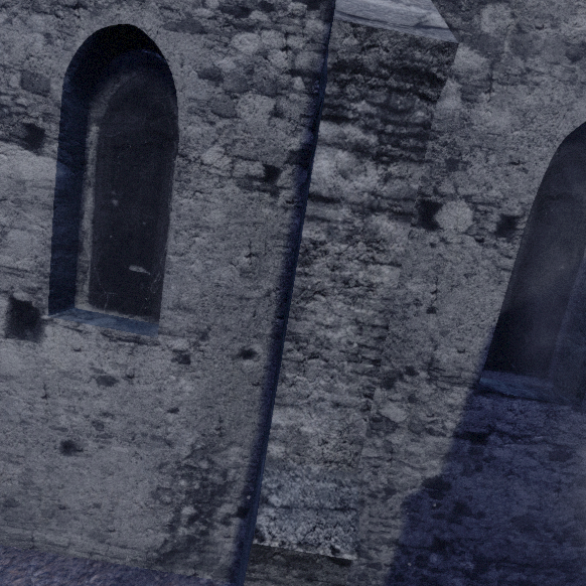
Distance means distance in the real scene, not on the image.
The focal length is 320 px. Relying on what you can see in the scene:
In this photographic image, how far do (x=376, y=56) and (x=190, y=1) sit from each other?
198 cm

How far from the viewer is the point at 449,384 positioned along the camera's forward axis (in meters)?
3.24

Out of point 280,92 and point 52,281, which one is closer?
point 280,92

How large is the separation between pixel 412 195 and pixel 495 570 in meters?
4.25

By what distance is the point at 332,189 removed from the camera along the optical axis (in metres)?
1.89

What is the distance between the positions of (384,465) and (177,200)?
3.33 meters

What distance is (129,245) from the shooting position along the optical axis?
335 centimetres

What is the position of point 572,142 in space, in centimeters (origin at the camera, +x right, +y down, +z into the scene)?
(273, -148, 322)

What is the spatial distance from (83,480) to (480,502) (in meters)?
4.19

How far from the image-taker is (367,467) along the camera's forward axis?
11.1ft

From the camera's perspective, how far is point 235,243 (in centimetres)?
298

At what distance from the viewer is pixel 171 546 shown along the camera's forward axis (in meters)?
3.49

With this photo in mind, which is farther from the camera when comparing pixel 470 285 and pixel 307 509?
pixel 470 285

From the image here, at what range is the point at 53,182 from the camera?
2870 mm

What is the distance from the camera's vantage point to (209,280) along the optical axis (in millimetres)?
3036

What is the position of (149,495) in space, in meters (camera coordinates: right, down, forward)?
(-1.53, 2.15, 3.39)

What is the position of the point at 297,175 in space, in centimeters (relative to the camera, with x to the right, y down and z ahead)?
(4, -106, 290)

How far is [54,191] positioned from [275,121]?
2.11 meters

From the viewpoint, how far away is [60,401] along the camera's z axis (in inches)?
126

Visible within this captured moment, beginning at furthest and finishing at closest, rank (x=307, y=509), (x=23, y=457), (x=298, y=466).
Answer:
1. (x=23, y=457)
2. (x=298, y=466)
3. (x=307, y=509)

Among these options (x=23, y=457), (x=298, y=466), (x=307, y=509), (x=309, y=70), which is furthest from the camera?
(x=23, y=457)

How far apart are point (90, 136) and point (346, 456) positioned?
3.70 meters

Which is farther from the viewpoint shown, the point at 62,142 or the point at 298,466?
the point at 62,142
